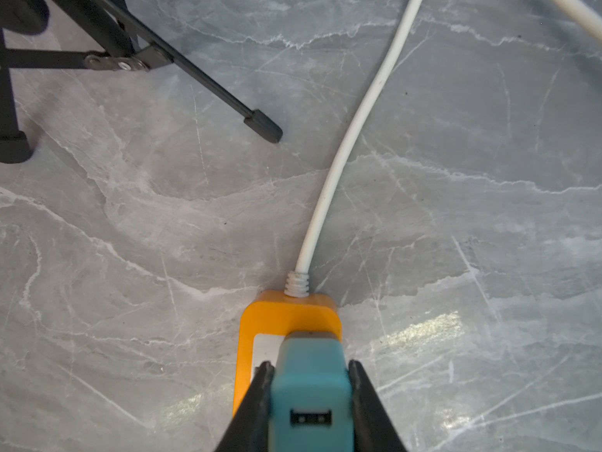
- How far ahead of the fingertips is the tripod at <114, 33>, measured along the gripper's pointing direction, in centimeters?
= 10.2
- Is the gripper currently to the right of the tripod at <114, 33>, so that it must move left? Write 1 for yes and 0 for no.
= 1
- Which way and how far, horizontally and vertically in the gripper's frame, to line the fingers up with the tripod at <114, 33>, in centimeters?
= left by 10.5; up by 11.2
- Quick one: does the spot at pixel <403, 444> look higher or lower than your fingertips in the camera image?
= lower
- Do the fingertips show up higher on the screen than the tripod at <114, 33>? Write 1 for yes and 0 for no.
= 0
